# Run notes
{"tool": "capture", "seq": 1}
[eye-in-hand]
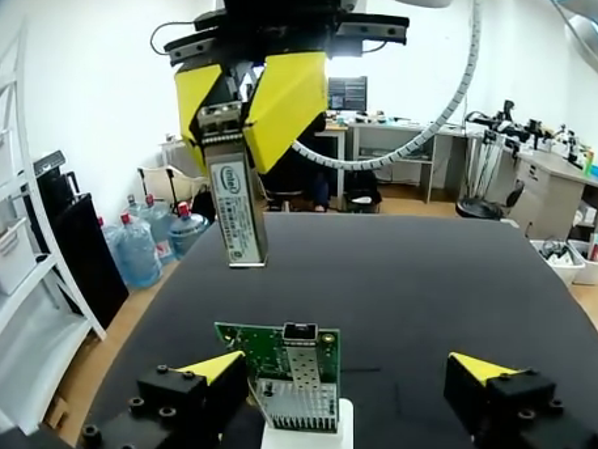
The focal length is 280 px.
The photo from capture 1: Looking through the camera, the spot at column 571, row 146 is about 162 centimetres away.
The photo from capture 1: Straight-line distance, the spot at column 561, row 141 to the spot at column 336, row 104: 230 centimetres.
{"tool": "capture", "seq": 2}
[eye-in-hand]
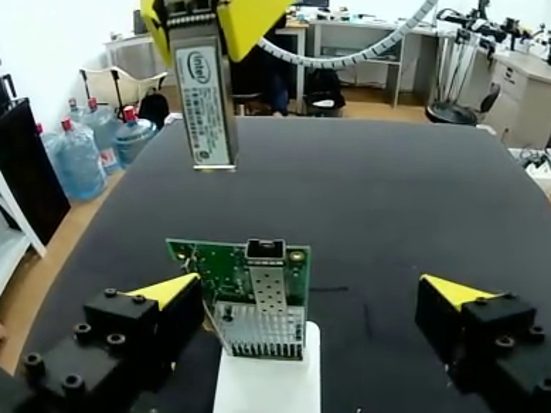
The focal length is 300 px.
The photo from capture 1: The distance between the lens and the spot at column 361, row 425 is 20 centimetres.
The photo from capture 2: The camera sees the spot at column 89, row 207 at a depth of 151 centimetres.
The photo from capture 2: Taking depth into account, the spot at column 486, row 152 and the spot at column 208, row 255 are 53 centimetres apart.
